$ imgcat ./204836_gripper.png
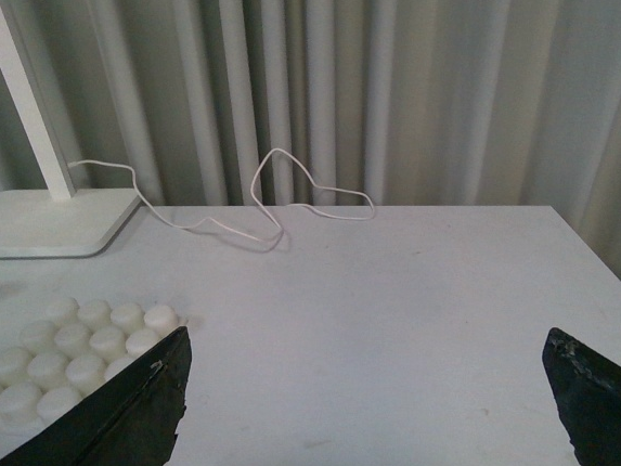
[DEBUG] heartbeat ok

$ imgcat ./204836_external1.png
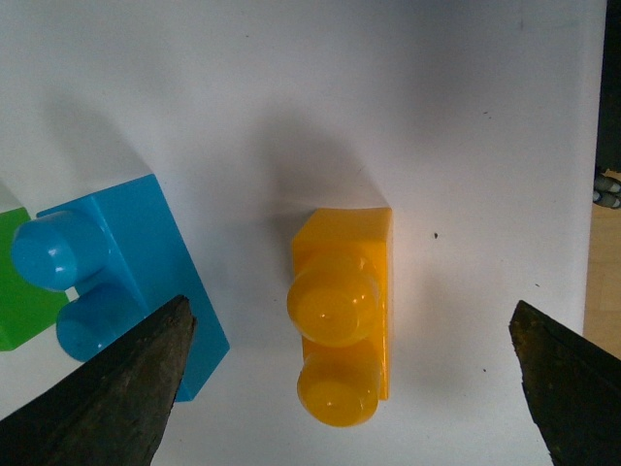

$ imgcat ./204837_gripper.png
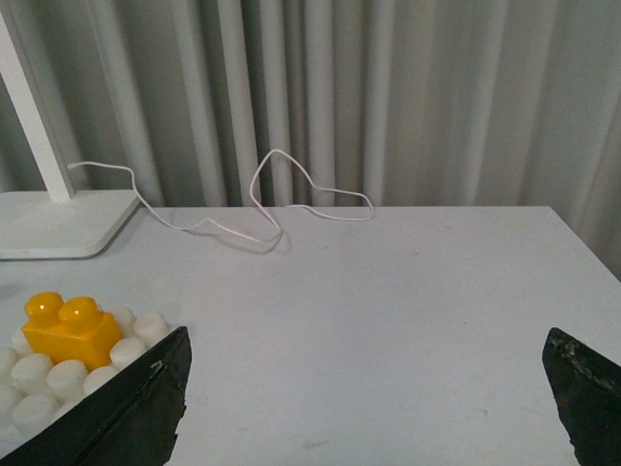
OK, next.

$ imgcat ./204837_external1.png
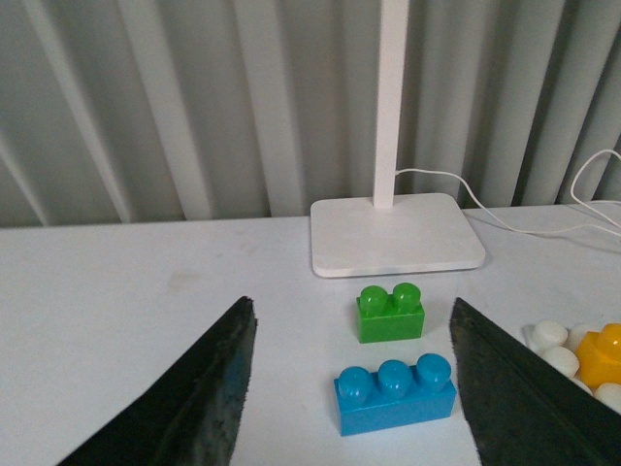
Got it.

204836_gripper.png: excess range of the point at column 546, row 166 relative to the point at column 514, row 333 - 233 mm
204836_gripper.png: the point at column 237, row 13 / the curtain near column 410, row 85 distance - 229 mm
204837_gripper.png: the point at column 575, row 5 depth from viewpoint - 506 mm
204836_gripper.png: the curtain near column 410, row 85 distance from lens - 559 mm
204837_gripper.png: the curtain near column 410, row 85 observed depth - 560 mm
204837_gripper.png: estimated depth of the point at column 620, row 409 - 74 mm
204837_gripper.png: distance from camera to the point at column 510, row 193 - 630 mm
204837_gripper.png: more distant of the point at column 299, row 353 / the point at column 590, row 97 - The point at column 590, row 97
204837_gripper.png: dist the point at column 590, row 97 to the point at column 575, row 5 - 112 mm
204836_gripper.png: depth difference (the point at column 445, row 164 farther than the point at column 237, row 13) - 111 mm
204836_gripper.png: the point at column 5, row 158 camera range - 648 mm
